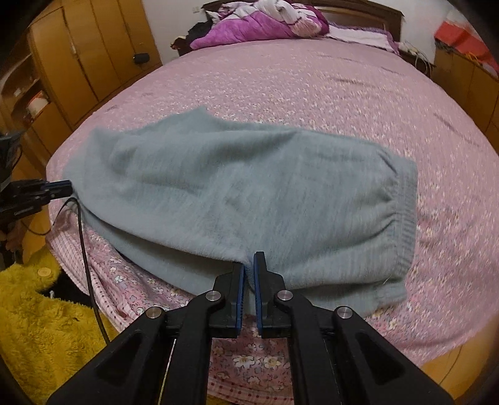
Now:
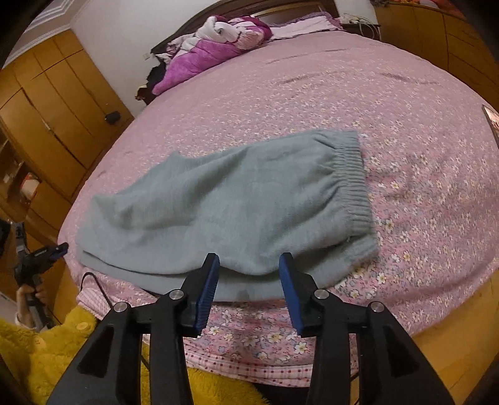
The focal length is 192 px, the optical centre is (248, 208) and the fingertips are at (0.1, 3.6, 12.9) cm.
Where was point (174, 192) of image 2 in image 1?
[189, 148]
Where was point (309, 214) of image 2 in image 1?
[355, 241]
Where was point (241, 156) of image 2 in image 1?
[285, 138]
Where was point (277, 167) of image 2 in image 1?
[329, 169]
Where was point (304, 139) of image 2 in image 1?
[367, 149]
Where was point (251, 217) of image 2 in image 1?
[283, 217]
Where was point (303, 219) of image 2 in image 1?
[347, 245]
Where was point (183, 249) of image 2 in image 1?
[177, 219]
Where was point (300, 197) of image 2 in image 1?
[353, 217]
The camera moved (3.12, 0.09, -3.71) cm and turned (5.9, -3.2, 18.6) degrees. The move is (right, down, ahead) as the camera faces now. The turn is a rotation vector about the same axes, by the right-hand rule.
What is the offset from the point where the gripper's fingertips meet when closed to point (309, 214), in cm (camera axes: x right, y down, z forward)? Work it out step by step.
Match in image 1: (355, 241)
Lens distortion: too large to triangulate
Depth ≈ 13.8 cm
Right of the camera = (x - centre x) * depth / focal length = (309 - 248) * 13.8 / 192 = 4.4 cm
Down from the camera = (y - centre y) * depth / focal length = (214 - 208) * 13.8 / 192 = 0.4 cm
Offset = (right, down, depth) - fingertips = (4.4, 0.4, 13.8) - (0.1, 3.6, 12.9) = (4.3, -3.2, 0.9) cm
Between the fingers? no
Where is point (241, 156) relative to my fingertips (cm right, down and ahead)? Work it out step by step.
Match in image 1: (285, 138)
Lens distortion: small
Without the rotation = (285, 138) rotated by (-5.9, 3.2, -18.6) degrees = (274, 149)
Parallax in x = 274 - 241 = 33 px
Pixels from centre = 274 - 248 = 26 px
Depth = (focal length * move right - pixels from centre * move ahead) / parallax = (192 * 3.12 - 26 * (-3.71)) / 33 = (599.04 - (-96.46)) / 33 = 695.5 / 33 = 21.1 cm
Right of the camera ≈ -0.9 cm
Down from the camera ≈ -5.9 cm
Offset = (right, down, depth) - fingertips = (-0.9, -5.9, 21.1) - (0.1, 3.6, 12.9) = (-1.0, -9.5, 8.2) cm
Between the fingers? no
